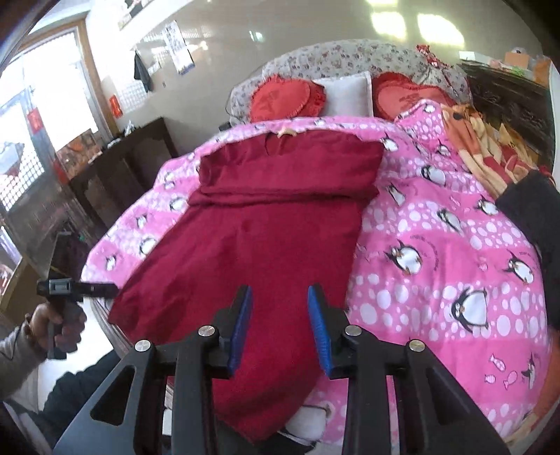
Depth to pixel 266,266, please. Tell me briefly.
From the lens, pixel 266,266 is about 26.0 cm away.
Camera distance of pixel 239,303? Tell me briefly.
The depth of pixel 239,303 is 9.7 cm.
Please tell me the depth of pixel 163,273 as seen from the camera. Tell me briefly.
From the viewpoint of this photo, pixel 163,273 is 30.8 cm away.
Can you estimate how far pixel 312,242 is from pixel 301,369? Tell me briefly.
Between pixel 301,369 and pixel 312,242, the distance is 15.4 cm.
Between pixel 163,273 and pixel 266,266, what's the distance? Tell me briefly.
Going straight from pixel 163,273 to pixel 266,266 covers 17.9 cm.
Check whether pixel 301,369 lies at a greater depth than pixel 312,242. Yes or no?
No
